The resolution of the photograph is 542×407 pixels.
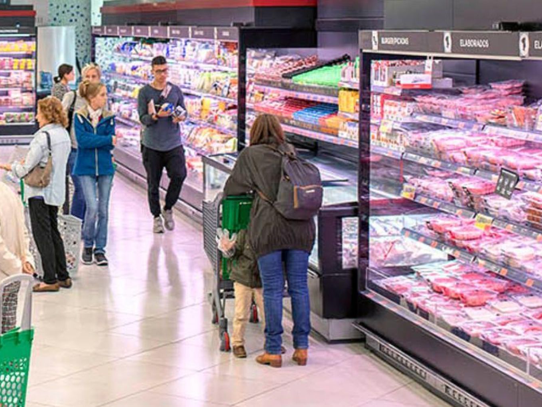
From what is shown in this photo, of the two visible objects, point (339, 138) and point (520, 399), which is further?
point (339, 138)

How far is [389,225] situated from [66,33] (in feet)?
45.4

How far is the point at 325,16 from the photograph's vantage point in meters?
10.6

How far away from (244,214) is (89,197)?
3.20 metres

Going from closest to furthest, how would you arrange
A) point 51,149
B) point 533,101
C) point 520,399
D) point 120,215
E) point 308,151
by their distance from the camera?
point 520,399, point 533,101, point 51,149, point 308,151, point 120,215

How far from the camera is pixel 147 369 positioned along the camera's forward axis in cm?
724

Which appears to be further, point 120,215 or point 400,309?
point 120,215

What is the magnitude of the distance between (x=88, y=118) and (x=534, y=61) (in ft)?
14.7

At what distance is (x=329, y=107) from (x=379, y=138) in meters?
2.40

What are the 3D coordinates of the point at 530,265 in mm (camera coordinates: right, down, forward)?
(1346, 323, 6063)

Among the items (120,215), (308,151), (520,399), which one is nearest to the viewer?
(520,399)

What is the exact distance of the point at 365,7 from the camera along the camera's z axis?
9439 millimetres

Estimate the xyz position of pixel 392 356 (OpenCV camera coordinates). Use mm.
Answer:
(745, 932, 7162)

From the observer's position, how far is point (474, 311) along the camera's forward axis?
656 centimetres

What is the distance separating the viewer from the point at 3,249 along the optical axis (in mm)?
6054

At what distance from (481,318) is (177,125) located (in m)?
6.15

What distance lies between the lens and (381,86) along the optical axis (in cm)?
750

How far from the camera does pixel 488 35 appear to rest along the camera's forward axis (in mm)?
5873

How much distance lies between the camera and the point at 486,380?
604cm

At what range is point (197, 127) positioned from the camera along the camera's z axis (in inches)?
535

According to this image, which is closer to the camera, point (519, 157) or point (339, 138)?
point (519, 157)

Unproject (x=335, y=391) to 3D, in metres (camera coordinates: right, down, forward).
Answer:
(0.37, 1.09, 6.77)

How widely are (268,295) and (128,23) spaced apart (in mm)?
10893
